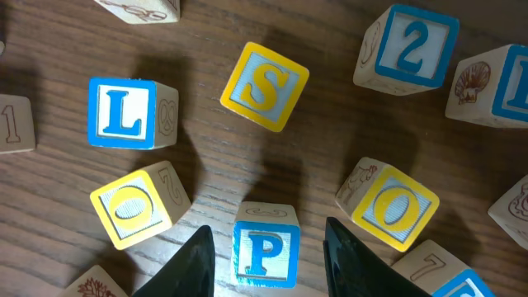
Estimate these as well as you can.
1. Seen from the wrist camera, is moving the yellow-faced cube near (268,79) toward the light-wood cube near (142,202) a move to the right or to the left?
left
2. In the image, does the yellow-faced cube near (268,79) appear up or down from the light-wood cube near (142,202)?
up
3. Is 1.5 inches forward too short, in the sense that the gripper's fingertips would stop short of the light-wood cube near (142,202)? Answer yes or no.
no
